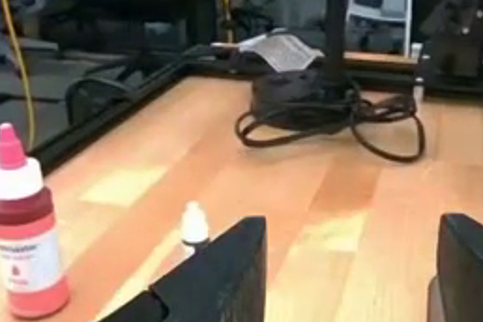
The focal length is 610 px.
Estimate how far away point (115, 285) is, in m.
0.399
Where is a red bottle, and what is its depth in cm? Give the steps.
Position in the image: (21, 214)
Edge pixels: (5, 123), (40, 317)
Size in pixels = √((40 - 5)² + (317 - 123)²) = 197 px
Real size ≈ 11.9 cm
Depth = focal length × real size / size in pixels = 610 × 11.9 / 197 = 36.8 cm
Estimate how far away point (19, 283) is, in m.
0.355
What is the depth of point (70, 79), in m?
3.509
